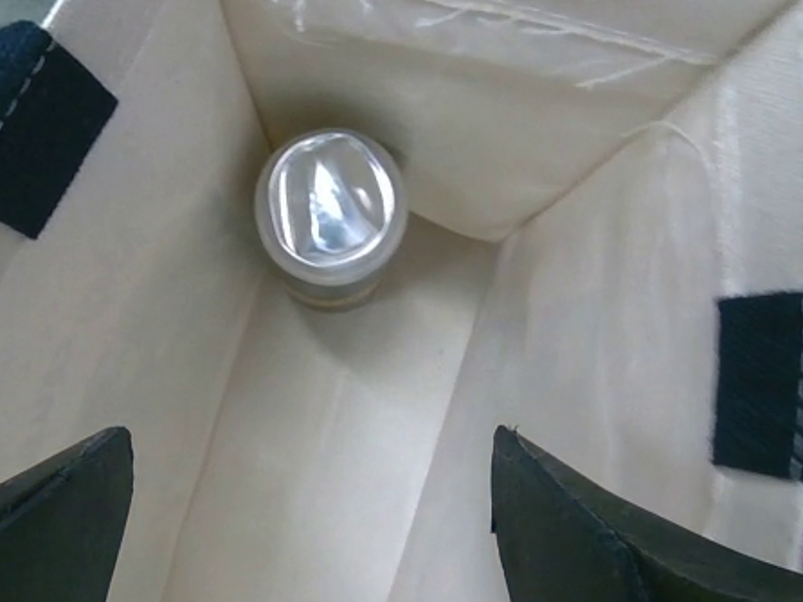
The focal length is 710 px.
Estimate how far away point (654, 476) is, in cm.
17.1
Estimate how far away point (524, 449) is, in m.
0.126
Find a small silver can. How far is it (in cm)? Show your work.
Position in the image: (328, 197)
Endpoints: (260, 237), (405, 201)
Size in pixels = √((405 − 260)² + (237 − 201)²) = 149 px
Actual size ≈ 5.3 cm
Depth = focal length × actual size / size in pixels = 710 × 5.3 / 149 = 25.3 cm
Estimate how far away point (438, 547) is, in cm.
33.8
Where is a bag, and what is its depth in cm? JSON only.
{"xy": [600, 118], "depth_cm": 20.0}
